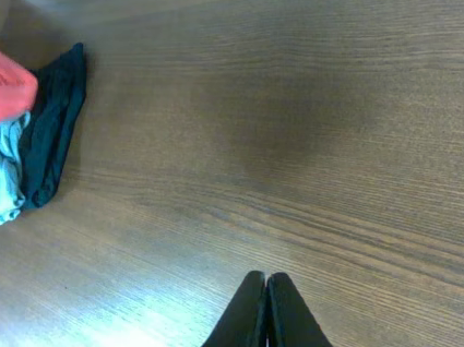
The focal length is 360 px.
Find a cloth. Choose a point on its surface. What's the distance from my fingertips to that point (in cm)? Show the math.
Where the fingertips would meet: at (265, 289), depth ≈ 9.5 cm
Cloth: at (45, 142), depth ≈ 52.8 cm
Forward = object depth − fingertip depth = 52.8 − 9.5 = 43.3 cm
Right of the fingertips ≈ -33.2 cm
Down from the fingertips ≈ -6.0 cm
Total distance = √(forward² + right² + down²) = √(43.3² + (-33.2)² + (-6.0)²) = 54.9 cm
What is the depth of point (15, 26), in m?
0.799
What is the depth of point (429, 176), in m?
0.277
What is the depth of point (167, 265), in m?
0.392
